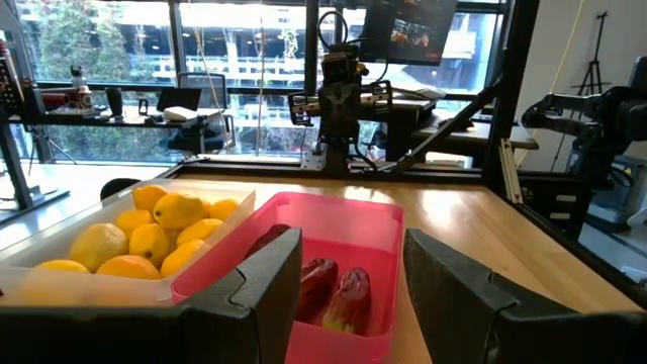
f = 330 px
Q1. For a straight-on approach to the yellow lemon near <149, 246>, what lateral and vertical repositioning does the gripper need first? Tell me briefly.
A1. 8.7 in left and 5.7 in down, roughly.

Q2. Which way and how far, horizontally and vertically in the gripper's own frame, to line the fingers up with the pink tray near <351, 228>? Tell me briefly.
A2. Go 0.9 in right and 6.4 in down.

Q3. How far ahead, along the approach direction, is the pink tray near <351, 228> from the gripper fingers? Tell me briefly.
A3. Roughly 12.8 in ahead of the tips.

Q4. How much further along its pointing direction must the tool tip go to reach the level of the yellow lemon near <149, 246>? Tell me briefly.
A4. Something like 9.5 in.

